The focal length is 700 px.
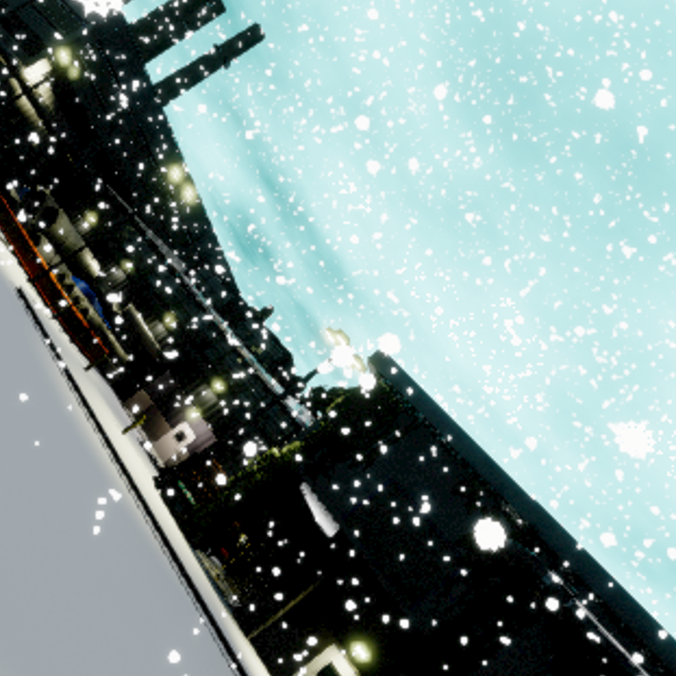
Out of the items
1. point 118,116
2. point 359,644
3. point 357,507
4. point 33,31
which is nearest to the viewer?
point 359,644

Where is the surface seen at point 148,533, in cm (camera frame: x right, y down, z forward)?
(-586, 596, 2089)

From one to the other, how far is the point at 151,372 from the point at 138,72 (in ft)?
78.4

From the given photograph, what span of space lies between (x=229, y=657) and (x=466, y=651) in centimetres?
821

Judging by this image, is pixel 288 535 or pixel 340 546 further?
pixel 288 535

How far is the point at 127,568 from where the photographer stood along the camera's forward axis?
15126mm

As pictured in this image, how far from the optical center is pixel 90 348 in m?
36.4

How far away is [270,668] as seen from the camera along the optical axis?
24.3 metres

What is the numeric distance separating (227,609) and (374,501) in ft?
22.0

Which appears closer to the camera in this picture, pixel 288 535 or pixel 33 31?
pixel 288 535

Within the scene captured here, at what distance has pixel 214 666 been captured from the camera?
690 inches

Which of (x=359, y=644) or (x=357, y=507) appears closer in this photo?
(x=359, y=644)

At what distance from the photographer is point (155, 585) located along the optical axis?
664 inches

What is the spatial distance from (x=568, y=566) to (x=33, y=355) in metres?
18.6

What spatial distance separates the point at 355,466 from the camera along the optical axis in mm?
27558

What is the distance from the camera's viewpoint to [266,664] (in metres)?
24.3

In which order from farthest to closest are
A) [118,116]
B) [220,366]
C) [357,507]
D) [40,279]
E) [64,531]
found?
[118,116], [220,366], [40,279], [357,507], [64,531]

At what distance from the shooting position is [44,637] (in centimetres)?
837

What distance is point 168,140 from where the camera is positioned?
5573cm

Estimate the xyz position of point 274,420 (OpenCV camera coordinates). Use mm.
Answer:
(-3759, 4579, 39191)

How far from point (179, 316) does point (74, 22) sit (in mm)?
22939

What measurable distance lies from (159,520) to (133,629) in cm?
1028

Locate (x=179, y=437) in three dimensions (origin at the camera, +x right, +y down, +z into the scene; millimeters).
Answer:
(-9762, 6013, 41366)
